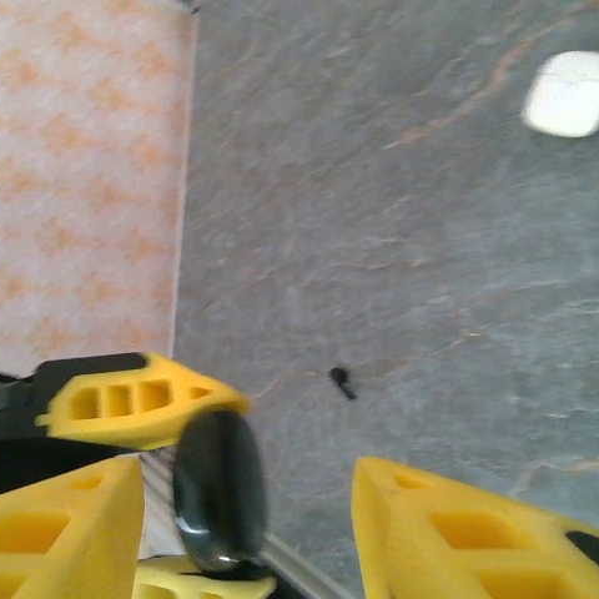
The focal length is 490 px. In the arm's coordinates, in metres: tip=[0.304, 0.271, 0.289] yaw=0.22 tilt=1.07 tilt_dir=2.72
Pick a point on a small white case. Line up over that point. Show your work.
Small white case: at (578, 95)
Where the gripper would land: right of the picture
Offset right in the picture: about -0.031 m
Offset up in the picture: about 0.168 m
Picture right, in the arm's axes = (cos(yaw), sin(yaw)) = (cos(0.22), sin(0.22)) = (0.976, 0.218)
Picture up, in the arm's axes = (-sin(yaw), cos(yaw)) = (-0.218, 0.976)
Move = offset right * picture right + offset up * picture up = -0.031 * (0.976, 0.218) + 0.168 * (-0.218, 0.976) = (-0.067, 0.157) m
Goal = tip + move = (0.304, 0.271) + (-0.067, 0.157) = (0.237, 0.428) m
Length of the move = sqrt((-0.067)^2 + 0.157^2) = 0.171 m
Lined up to begin with (within 0.02 m)? 0.171 >= 0.02, so no
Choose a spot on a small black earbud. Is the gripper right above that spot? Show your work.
Small black earbud: at (342, 379)
Where the gripper would land: right of the picture
Offset right in the picture: about -0.235 m
Offset up in the picture: about -0.005 m
Picture right, in the arm's axes = (cos(yaw), sin(yaw)) = (cos(0.22), sin(0.22)) = (0.976, 0.218)
Picture up, in the arm's axes = (-sin(yaw), cos(yaw)) = (-0.218, 0.976)
Move = offset right * picture right + offset up * picture up = -0.235 * (0.976, 0.218) + (-0.005) * (-0.218, 0.976) = (-0.228, -0.056) m
Goal = tip + move = (0.304, 0.271) + (-0.228, -0.056) = (0.076, 0.215) m
Length of the move = sqrt((-0.228)^2 + (-0.056)^2) = 0.235 m
Lined up (within 0.02 m)? 0.235 >= 0.02, so no
